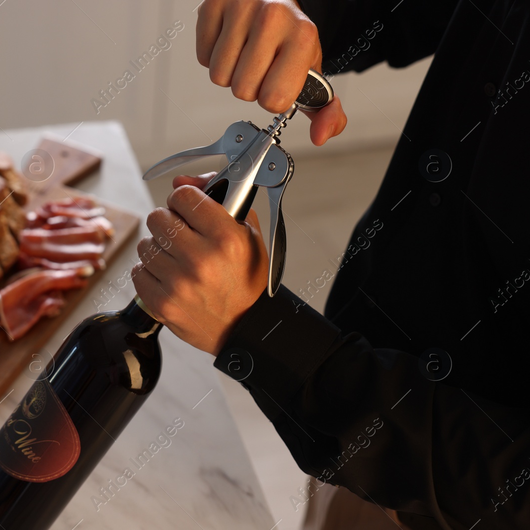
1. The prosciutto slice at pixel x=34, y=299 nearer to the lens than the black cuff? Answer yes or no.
no
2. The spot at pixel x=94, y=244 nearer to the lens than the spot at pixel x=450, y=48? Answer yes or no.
no
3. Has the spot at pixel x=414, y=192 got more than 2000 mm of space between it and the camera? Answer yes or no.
no
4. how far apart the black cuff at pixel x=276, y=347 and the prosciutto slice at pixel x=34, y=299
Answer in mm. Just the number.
344
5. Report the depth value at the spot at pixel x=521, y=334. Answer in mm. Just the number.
776
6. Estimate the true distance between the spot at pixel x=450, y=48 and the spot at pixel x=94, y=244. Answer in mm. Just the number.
429
